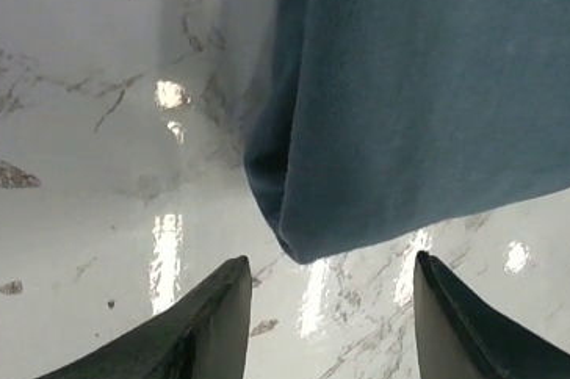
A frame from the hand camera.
lateral offset of the blue cloth at x=534, y=5 from the gripper fingers?
Answer: 5.2 cm right
Would a 11 cm advance of the TCP along its approach vector fall short of the blue cloth at x=534, y=5?
Answer: no
